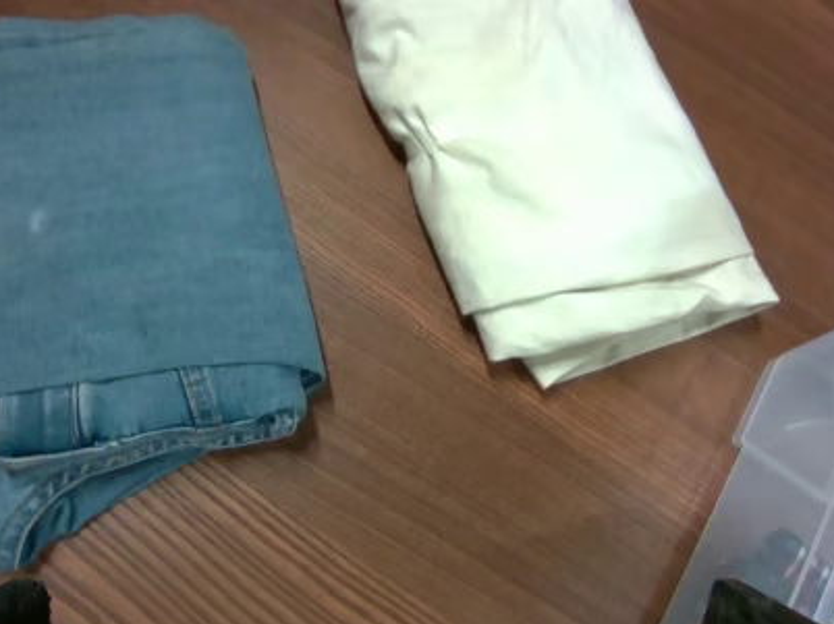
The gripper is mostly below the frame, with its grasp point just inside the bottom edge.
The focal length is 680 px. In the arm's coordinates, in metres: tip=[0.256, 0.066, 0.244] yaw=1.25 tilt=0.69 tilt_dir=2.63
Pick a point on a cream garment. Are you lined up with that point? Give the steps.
Cream garment: pixel (579, 218)
Spot straight below the gripper: (299, 548)
Error right in the image ≈ 0.142 m
Error up in the image ≈ 0.173 m
Image right, in the arm's axes = (cos(yaw), sin(yaw)) = (cos(1.25), sin(1.25)) = (0.315, 0.949)
Image up, in the arm's axes = (-sin(yaw), cos(yaw)) = (-0.949, 0.315)
Move = error right × image right + error up × image up = 0.142 × (0.315, 0.949) + 0.173 × (-0.949, 0.315) = (-0.119, 0.189) m
Goal = tip + move = (0.256, 0.066) + (-0.119, 0.189) = (0.137, 0.255) m
Length of the move = √((-0.119)² + 0.189²) = 0.223 m
Lined up (within 0.02 m)? 0.223 ≥ 0.02, so no
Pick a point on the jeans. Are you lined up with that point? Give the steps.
Jeans: pixel (119, 318)
Spot straight below the gripper: (299, 548)
Error right in the image ≈ -0.087 m
Error up in the image ≈ 0.104 m
Image right, in the arm's axes = (cos(yaw), sin(yaw)) = (cos(1.25), sin(1.25)) = (0.315, 0.949)
Image up, in the arm's axes = (-sin(yaw), cos(yaw)) = (-0.949, 0.315)
Move = error right × image right + error up × image up = -0.087 × (0.315, 0.949) + 0.104 × (-0.949, 0.315) = (-0.126, -0.050) m
Goal = tip + move = (0.256, 0.066) + (-0.126, -0.050) = (0.130, 0.016) m
Length of the move = √((-0.126)² + (-0.050)²) = 0.136 m
Lined up (within 0.02 m)? 0.136 ≥ 0.02, so no
